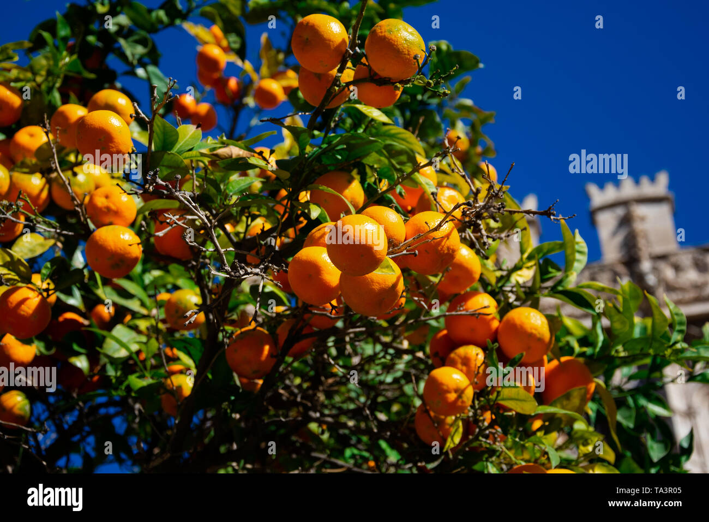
the ripe orange seen at (372, 291) range from camera = 884 mm.
the orange fruit cluster seen at (376, 67) camera range = 965 mm.
sensor-to-point at (72, 331) distance = 1280 mm.
depth reading for the point at (336, 57) = 970 mm.
